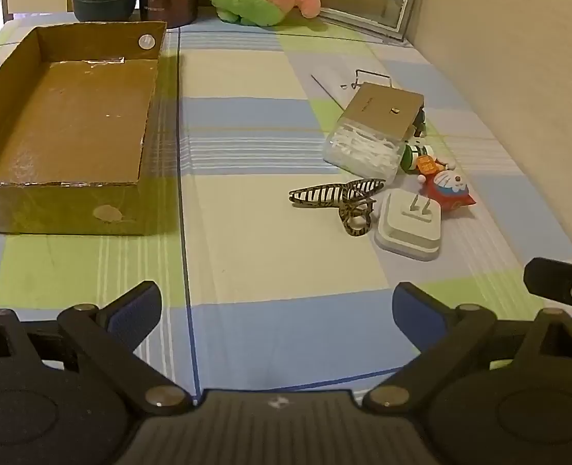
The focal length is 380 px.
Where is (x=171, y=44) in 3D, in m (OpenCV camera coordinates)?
(-0.187, -0.303, 0.552)

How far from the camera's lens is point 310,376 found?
0.274 meters

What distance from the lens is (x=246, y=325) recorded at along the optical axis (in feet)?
0.961

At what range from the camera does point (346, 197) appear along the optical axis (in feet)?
1.238

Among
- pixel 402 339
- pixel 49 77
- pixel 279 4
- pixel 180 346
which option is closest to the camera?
pixel 180 346

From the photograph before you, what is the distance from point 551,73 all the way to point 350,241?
37.2 centimetres

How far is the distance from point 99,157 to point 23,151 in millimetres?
100

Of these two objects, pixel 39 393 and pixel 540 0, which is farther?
pixel 540 0

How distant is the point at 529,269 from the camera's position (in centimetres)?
16.9

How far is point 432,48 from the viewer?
642 mm

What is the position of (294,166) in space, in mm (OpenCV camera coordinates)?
(9, -71, 413)

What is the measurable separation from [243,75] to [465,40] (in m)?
0.388

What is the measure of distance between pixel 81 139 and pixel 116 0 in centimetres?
33.8

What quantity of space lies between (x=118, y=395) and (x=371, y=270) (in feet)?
0.977

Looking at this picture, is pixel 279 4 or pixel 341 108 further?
pixel 279 4

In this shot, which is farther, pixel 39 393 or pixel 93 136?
pixel 93 136

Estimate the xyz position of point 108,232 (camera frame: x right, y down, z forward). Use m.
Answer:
(-0.157, 0.003, 0.315)

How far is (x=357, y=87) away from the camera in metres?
0.525

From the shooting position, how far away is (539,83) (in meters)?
0.422

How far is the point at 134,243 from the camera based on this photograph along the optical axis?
0.320 m

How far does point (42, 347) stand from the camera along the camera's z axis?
82mm

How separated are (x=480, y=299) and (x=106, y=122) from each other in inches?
17.89

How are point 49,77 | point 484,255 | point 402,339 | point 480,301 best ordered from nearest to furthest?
point 402,339 < point 480,301 < point 484,255 < point 49,77
